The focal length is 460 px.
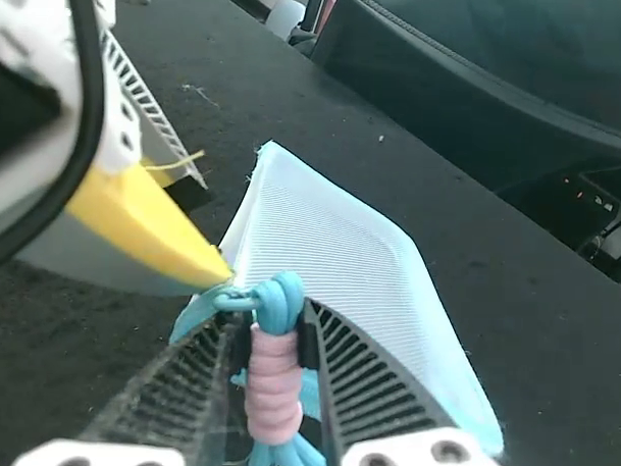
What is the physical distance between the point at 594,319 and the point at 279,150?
0.881ft

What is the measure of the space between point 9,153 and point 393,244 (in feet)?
0.892

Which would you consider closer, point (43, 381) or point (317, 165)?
point (43, 381)

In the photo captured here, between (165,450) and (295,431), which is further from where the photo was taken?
(295,431)

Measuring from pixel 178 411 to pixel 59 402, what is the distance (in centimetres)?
12.9

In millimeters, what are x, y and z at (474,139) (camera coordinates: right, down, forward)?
(181, -104, 515)

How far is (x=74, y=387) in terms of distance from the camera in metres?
0.190

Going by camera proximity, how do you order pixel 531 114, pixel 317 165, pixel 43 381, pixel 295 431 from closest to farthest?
pixel 295 431
pixel 43 381
pixel 317 165
pixel 531 114

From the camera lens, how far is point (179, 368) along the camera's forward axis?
0.096 metres

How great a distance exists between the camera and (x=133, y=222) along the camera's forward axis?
98 millimetres

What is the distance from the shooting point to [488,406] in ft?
0.844

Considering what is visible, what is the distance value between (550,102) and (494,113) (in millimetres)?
65

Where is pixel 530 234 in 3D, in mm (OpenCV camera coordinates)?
(190, 1, 403)

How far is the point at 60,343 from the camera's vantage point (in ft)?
0.656

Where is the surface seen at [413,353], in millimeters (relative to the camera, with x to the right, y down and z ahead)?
(54, 63, 245)

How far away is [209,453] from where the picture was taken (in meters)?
0.086

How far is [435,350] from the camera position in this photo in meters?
0.256

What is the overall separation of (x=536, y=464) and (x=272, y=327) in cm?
20.6

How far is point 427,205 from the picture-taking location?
1.252 feet

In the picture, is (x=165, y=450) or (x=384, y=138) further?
(x=384, y=138)

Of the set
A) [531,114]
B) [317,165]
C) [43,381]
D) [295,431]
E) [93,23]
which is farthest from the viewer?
[531,114]

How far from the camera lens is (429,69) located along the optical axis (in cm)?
46.6

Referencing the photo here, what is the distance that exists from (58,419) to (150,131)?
0.122 meters
